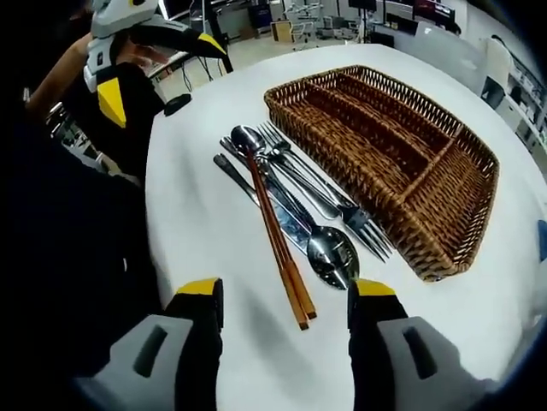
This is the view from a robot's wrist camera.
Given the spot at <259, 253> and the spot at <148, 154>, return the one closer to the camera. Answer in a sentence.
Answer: From the camera's viewpoint, the closer of the spot at <259, 253> and the spot at <148, 154> is the spot at <259, 253>.
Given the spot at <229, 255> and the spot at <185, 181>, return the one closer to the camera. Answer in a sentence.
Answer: From the camera's viewpoint, the closer of the spot at <229, 255> and the spot at <185, 181> is the spot at <229, 255>.
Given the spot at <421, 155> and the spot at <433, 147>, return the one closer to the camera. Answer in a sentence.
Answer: From the camera's viewpoint, the closer of the spot at <421, 155> and the spot at <433, 147> is the spot at <421, 155>.
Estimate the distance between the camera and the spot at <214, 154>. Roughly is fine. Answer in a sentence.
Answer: In this image, the depth of the spot at <214, 154> is roughly 11 inches.
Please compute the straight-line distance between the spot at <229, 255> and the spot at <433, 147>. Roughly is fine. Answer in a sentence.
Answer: In the real scene, the spot at <229, 255> and the spot at <433, 147> are separated by 13 inches, point to point.
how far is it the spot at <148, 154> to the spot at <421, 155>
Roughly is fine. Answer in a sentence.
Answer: The spot at <148, 154> and the spot at <421, 155> sit about 20 inches from each other.
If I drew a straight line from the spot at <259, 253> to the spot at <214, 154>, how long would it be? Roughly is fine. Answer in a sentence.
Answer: The distance separating the spot at <259, 253> and the spot at <214, 154> is roughly 7 inches.
